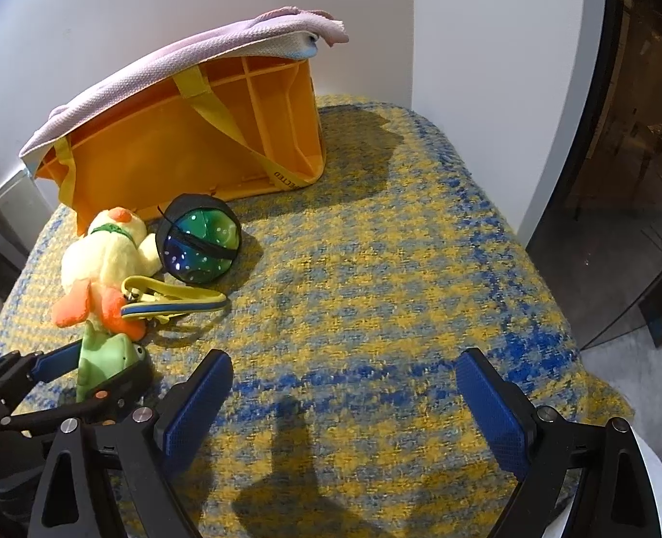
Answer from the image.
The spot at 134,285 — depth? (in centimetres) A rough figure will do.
approximately 17 cm
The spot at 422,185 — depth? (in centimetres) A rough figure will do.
approximately 23 cm
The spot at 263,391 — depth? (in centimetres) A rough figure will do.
approximately 14 cm
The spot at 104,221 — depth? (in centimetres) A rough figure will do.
approximately 19 cm
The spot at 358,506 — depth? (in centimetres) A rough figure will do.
approximately 10 cm
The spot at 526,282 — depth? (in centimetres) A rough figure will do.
approximately 16 cm
